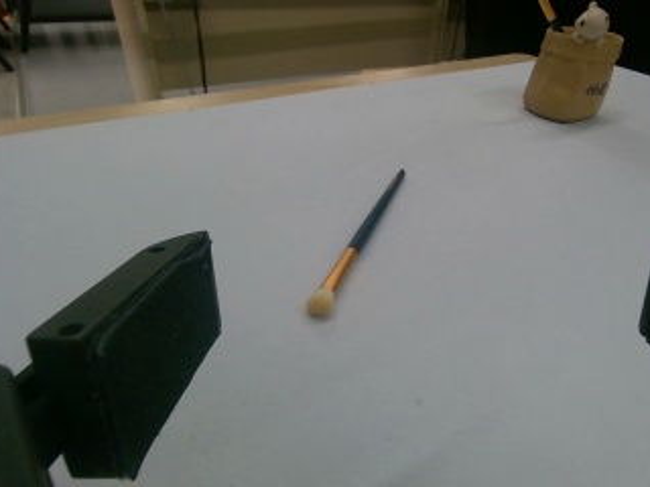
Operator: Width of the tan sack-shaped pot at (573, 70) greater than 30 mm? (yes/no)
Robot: Yes.
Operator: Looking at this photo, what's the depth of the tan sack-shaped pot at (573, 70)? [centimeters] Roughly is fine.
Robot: 41
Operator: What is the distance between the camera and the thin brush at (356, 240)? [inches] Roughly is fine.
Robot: 10
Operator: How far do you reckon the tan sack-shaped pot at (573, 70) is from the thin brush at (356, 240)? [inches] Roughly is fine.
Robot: 12
